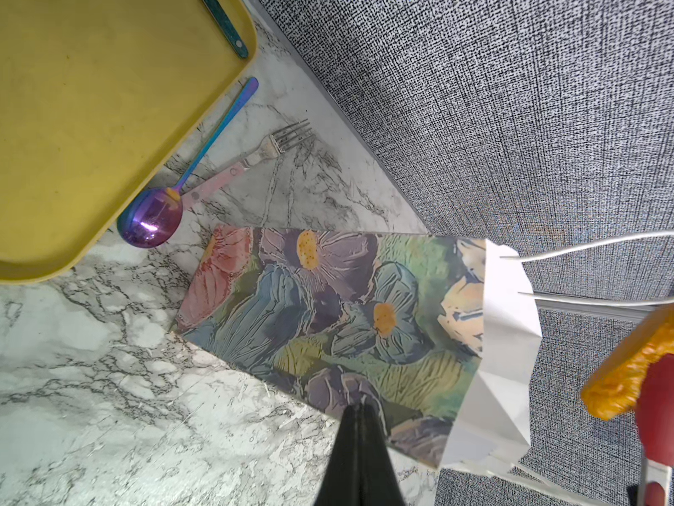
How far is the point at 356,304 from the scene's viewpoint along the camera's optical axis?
15.4 centimetres

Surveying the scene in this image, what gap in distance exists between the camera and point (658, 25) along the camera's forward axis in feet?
0.81

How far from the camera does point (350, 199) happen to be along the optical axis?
45.1cm

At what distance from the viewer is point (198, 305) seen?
0.855ft

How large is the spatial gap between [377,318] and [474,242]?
58 mm

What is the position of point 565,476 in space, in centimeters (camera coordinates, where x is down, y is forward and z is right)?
(52.0, 65.5, 57.1)

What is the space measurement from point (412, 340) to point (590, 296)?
0.89 m

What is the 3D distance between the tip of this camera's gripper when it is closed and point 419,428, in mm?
33

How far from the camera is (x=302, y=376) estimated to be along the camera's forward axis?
5.96 inches

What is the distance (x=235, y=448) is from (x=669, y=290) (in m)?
0.90

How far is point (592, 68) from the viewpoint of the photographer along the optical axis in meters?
0.30

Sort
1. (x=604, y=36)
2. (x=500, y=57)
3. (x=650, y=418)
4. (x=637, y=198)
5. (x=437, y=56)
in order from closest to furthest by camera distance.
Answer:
(x=650, y=418)
(x=604, y=36)
(x=500, y=57)
(x=437, y=56)
(x=637, y=198)

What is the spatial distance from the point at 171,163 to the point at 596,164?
1.799 ft

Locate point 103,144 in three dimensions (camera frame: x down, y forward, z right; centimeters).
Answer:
(-8.0, 23.6, -18.3)

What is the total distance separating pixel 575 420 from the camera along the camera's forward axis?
68.5 cm

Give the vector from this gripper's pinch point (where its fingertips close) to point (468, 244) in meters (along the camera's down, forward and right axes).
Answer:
(-0.056, 0.027, 0.052)

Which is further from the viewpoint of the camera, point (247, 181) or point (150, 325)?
point (247, 181)

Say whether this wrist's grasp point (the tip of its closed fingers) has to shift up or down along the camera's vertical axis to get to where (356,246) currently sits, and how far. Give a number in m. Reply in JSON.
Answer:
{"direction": "up", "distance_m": 0.055}

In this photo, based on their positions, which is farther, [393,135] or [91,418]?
[393,135]

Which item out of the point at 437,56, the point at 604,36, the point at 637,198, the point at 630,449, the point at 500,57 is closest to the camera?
the point at 604,36

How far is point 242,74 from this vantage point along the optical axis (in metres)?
0.32

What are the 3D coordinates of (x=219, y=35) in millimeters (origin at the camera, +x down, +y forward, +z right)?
(-204, 295, -117)

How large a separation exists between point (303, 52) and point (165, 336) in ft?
1.25

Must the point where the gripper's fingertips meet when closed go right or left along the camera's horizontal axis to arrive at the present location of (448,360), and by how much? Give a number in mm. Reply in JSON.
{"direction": "right", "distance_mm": 43}

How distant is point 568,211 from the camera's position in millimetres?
494

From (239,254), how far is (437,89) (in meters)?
0.34

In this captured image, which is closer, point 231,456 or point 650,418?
point 650,418
